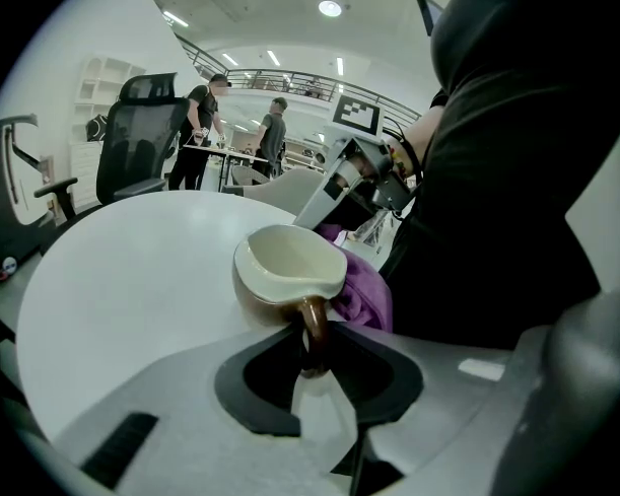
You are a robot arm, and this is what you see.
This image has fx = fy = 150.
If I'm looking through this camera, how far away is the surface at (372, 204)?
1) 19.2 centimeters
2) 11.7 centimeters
1) 19.2 centimeters
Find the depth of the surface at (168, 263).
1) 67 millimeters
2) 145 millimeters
2) 145 millimeters
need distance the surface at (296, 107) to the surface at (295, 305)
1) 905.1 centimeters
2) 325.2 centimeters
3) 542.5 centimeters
3) 542.5 centimeters
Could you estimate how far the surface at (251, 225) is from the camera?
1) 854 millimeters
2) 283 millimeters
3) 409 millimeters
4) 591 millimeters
2) 283 millimeters
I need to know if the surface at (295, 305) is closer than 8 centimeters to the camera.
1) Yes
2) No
2) No
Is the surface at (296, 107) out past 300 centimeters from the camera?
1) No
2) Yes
2) Yes
